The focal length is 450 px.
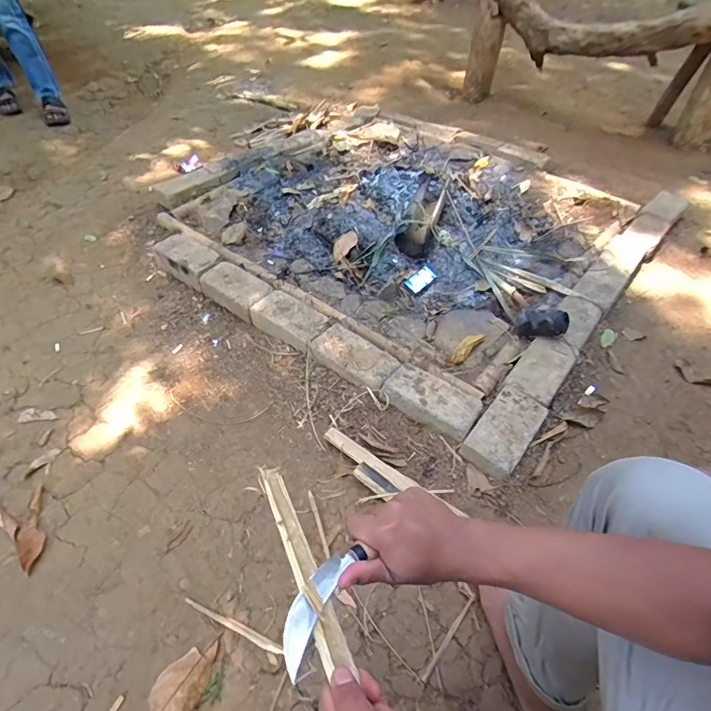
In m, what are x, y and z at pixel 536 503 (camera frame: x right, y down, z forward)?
(0.351, 0.288, 0.873)

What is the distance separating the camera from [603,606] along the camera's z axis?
36.1 centimetres

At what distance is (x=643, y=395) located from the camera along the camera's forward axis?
1101 millimetres

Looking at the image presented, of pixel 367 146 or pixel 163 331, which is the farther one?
pixel 367 146

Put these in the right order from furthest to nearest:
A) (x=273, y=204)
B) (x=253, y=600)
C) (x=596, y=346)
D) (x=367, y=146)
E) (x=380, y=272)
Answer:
(x=367, y=146) → (x=273, y=204) → (x=380, y=272) → (x=596, y=346) → (x=253, y=600)

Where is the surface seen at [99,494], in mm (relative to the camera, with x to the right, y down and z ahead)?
(-524, 285, 920)

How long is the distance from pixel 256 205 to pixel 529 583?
156.0 centimetres

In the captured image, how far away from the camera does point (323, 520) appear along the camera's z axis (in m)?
0.87

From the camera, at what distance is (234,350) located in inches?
46.44

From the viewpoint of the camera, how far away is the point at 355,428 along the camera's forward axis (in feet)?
3.27

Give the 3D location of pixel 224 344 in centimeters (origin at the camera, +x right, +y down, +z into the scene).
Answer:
(-35.1, -2.8, 119.8)

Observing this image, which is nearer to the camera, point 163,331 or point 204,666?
point 204,666

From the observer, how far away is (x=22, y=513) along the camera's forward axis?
2.907 ft

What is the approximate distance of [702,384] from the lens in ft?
3.70

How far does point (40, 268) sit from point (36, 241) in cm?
20.1

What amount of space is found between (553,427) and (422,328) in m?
0.39

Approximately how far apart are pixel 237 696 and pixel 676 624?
2.085 feet

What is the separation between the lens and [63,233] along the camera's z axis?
1.56 meters

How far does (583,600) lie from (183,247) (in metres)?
1.34

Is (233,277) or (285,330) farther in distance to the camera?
(233,277)

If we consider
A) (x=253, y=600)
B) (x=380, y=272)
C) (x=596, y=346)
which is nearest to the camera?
(x=253, y=600)

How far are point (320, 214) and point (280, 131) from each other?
82.4cm

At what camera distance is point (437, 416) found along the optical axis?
0.95 metres
